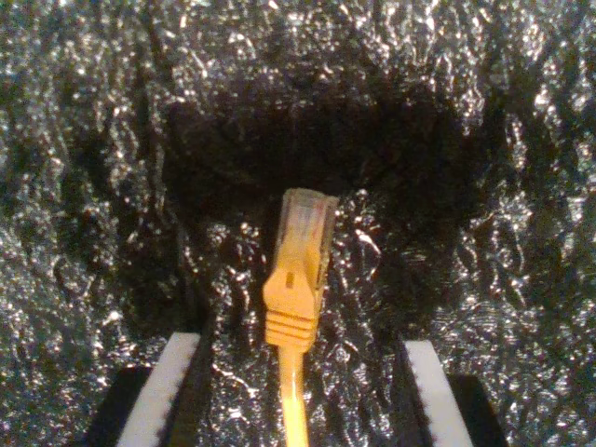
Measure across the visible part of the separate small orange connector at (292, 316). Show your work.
Real size ≈ 1.2 cm
Opposite edges: (267, 314), (318, 320)
Size in the image = sqrt((318 - 267)^2 + (320 - 314)^2) = 51 px
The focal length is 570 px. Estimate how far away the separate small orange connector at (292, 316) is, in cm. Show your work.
Depth = focal length * real size / size in the image = 570 * 1.2 / 51 = 13.4 cm
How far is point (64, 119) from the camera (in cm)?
11.9
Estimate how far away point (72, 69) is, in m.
0.115
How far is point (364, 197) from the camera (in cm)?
13.3
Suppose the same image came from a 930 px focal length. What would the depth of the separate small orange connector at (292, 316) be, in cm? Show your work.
Depth = focal length * real size / size in the image = 930 * 1.2 / 51 = 21.9 cm
